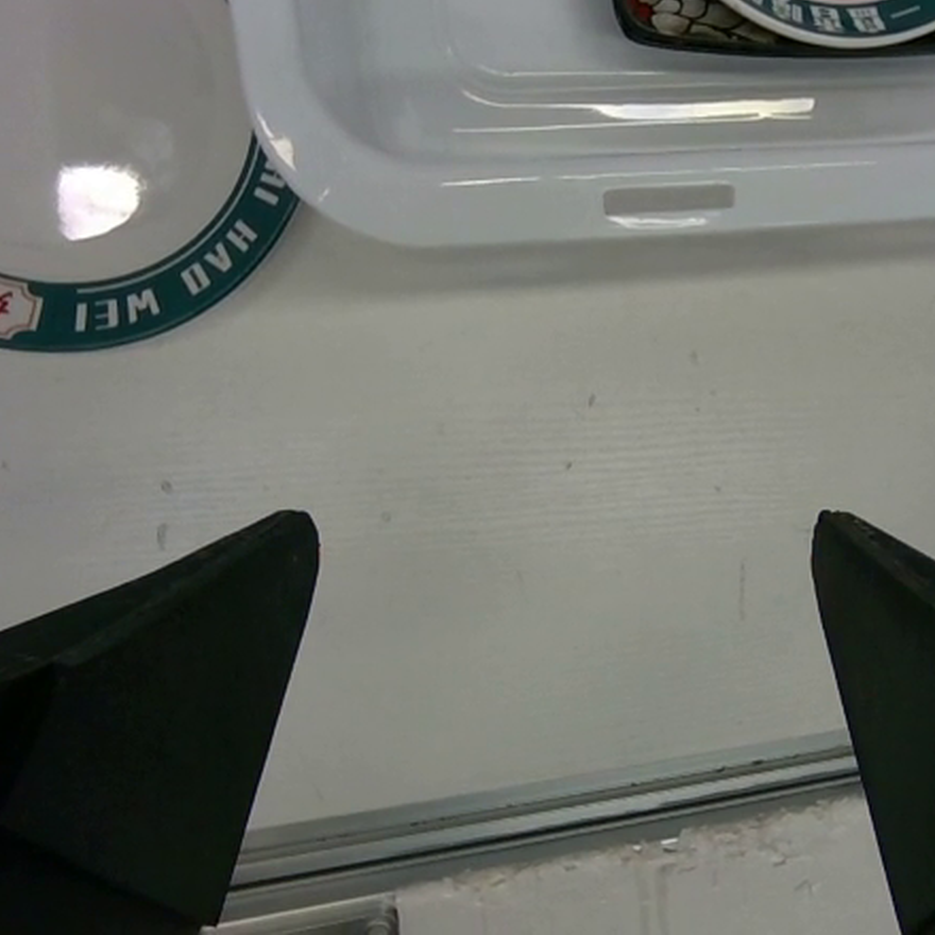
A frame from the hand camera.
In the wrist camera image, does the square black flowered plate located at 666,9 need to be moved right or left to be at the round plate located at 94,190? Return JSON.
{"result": "left"}
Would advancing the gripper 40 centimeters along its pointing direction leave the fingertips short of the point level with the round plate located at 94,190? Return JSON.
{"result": false}
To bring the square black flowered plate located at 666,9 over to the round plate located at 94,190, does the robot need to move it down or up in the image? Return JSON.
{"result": "down"}
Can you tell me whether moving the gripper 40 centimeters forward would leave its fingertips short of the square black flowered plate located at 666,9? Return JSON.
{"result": false}
